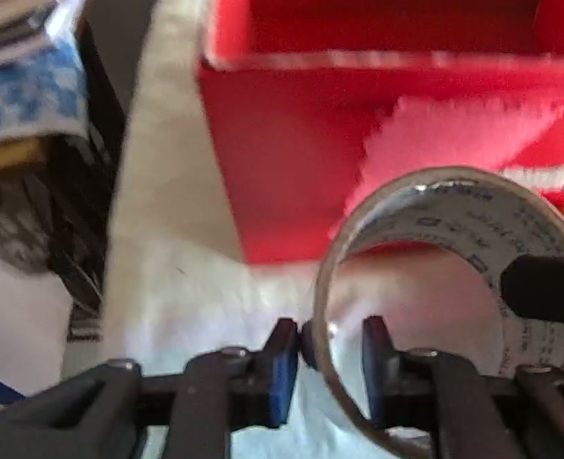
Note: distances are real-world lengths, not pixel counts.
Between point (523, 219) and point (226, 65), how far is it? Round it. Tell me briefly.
About 0.10 m, straight-line.
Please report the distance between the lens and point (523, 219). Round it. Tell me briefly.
Estimated at 0.14 m.
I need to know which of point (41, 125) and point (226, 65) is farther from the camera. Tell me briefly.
Farther: point (41, 125)
